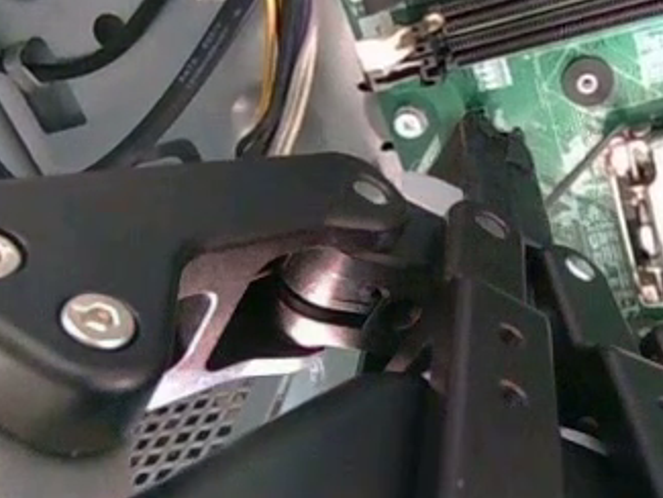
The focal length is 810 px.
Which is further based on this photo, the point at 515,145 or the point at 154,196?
the point at 515,145

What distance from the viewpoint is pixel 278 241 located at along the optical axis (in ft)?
0.329

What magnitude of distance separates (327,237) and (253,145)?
92 millimetres

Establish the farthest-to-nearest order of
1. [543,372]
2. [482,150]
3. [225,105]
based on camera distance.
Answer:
[225,105] > [482,150] > [543,372]

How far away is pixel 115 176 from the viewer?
9.4cm

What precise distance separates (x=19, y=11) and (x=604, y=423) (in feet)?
0.635

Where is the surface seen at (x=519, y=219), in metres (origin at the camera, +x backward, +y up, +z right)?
(-0.134, 0.005, 0.032)

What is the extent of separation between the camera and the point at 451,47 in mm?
182

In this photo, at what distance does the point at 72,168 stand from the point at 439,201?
14.8 cm

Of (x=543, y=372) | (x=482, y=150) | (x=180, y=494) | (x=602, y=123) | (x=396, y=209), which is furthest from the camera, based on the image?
(x=602, y=123)

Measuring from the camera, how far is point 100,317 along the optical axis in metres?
0.076

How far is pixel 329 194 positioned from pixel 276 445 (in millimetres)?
44

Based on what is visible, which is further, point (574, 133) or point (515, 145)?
point (574, 133)

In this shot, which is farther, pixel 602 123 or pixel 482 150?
pixel 602 123

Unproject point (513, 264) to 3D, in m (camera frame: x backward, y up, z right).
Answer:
(-0.114, -0.002, 0.026)

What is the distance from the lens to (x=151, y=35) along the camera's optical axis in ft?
0.716

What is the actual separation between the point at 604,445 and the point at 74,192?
0.065m

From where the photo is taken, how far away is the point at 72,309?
75mm

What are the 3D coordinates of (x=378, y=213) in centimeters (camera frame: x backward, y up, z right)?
(-11.2, 0.5, 0.7)

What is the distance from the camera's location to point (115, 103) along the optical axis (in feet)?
0.761

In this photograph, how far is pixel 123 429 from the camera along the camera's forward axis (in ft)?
0.251

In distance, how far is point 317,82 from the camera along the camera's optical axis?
0.211 metres

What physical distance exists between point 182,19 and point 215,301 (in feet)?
0.438
